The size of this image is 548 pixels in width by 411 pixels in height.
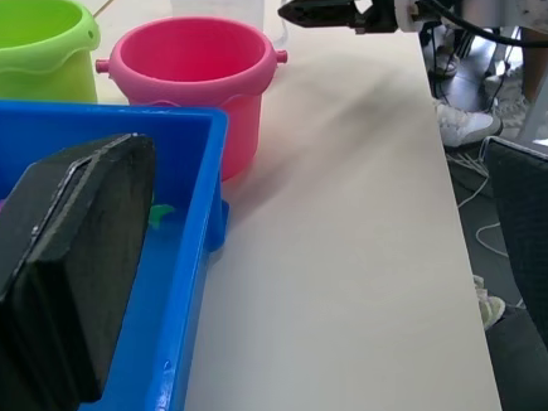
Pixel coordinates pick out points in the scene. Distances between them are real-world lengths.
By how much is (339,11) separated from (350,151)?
0.123 m

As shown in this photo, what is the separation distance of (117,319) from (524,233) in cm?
6.8

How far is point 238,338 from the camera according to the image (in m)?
0.254

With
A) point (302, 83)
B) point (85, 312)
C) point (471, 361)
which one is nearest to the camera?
point (85, 312)

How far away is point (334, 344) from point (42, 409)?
0.203 m

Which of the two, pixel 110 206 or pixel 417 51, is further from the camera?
pixel 417 51

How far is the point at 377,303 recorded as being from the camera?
0.275 m

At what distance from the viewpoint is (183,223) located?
0.307m

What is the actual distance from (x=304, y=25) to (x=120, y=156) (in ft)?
1.293

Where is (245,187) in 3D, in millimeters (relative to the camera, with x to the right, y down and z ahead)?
(-21, -14, 350)

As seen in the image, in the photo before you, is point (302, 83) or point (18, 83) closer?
point (18, 83)

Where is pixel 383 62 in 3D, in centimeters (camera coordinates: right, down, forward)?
(10.4, -13.6, 45.7)

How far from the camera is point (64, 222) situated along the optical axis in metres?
0.062

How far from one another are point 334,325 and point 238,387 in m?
0.060

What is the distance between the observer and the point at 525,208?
82mm

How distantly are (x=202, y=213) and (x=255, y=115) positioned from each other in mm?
129

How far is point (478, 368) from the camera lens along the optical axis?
0.244 m

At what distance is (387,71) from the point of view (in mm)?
445

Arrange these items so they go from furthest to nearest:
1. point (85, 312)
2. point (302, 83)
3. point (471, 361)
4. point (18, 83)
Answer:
point (302, 83) > point (18, 83) > point (471, 361) > point (85, 312)

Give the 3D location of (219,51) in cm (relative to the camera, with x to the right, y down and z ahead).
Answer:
(-4.1, -11.5, 36.1)

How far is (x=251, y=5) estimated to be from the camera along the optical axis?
0.431m

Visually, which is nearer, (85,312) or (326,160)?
(85,312)

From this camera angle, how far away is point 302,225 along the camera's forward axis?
0.324 m
